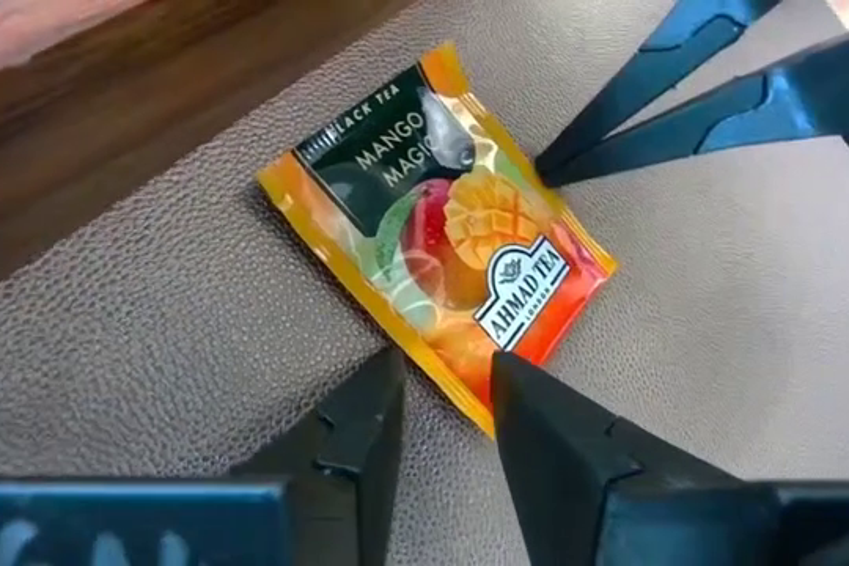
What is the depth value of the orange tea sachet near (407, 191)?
120mm
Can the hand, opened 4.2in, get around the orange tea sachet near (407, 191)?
Yes
